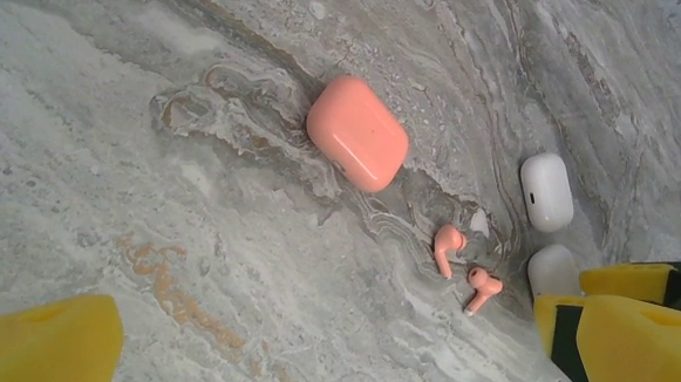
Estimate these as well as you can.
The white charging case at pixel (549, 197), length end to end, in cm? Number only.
5.8
